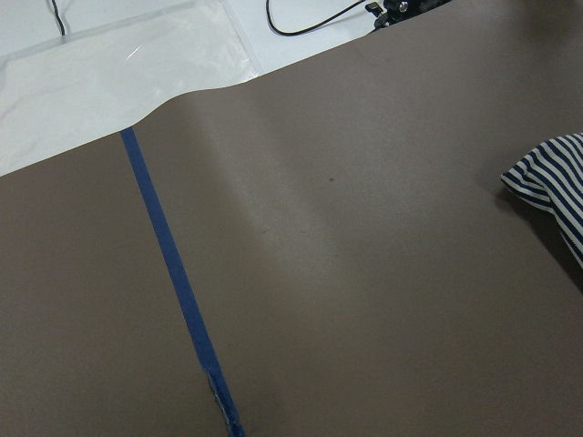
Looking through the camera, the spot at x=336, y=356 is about 24.5 cm away.
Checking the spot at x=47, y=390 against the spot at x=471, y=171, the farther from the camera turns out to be the spot at x=471, y=171.
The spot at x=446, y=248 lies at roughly 27.1 cm from the camera.
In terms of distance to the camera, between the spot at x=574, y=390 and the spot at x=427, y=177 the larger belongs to the spot at x=427, y=177.
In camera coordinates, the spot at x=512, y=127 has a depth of 31.2 cm.
